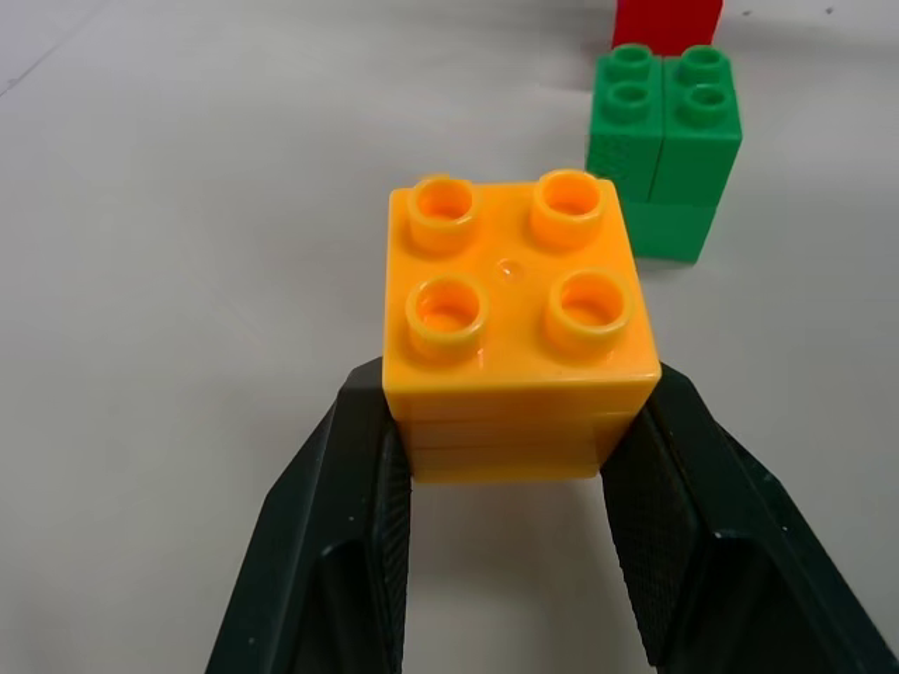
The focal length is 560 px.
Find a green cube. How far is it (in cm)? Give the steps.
Pixel: (625, 120)
Edges: (592, 117), (662, 125)
Apparent span = sqrt((662 - 592)^2 + (125 - 117)^2) = 70 px
Physical span ≈ 1.6 cm
Depth = focal length * physical span / apparent span = 560 * 1.6 / 70 = 12.8 cm
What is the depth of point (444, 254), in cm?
7.7
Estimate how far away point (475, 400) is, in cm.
6.9
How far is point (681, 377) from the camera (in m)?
0.079
